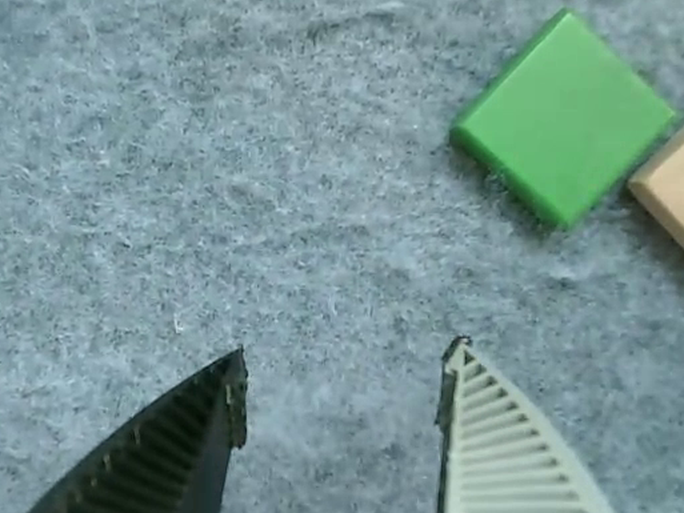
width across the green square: 0.04 m
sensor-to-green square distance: 0.13 m
